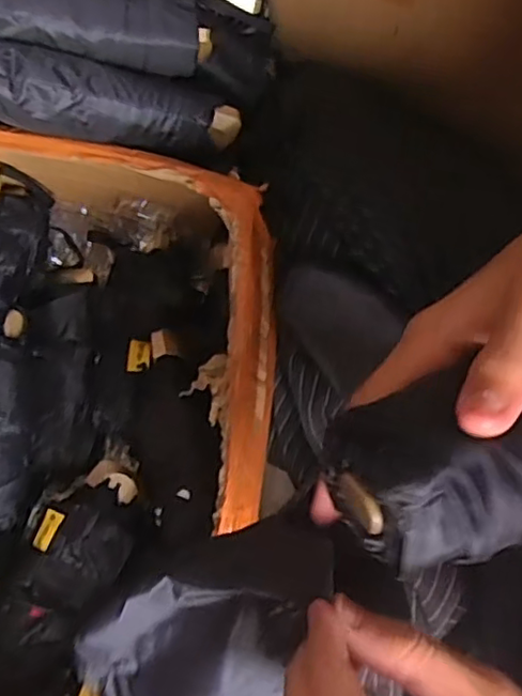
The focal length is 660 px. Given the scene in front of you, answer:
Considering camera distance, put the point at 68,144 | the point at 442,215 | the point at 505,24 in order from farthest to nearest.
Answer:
1. the point at 442,215
2. the point at 68,144
3. the point at 505,24

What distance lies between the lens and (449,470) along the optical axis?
19.7cm

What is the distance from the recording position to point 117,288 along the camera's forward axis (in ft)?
1.848

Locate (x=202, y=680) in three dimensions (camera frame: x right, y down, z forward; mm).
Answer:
(-24, 139, 295)

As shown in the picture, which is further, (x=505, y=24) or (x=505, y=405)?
(x=505, y=24)

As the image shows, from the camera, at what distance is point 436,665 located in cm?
21.3

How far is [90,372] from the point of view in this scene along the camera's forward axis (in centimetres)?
54.4

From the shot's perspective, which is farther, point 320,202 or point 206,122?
point 320,202

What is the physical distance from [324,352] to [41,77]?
0.858ft

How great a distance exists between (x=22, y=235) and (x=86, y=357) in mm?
110

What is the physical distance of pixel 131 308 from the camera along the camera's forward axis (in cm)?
54.8

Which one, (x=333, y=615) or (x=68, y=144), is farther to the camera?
(x=68, y=144)

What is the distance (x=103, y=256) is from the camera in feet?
1.985

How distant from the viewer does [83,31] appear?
1.363 feet

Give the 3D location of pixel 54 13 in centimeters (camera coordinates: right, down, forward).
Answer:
(-13.0, -21.1, 40.7)

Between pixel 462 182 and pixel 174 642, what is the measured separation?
0.377 meters

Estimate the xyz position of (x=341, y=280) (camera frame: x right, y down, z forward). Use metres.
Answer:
(0.059, -0.050, 0.482)

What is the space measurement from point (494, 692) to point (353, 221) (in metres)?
0.352

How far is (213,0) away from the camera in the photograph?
49.4 centimetres

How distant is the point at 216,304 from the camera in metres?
0.552

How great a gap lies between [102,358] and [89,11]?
25.8cm

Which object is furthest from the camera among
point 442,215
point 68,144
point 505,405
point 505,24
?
point 442,215
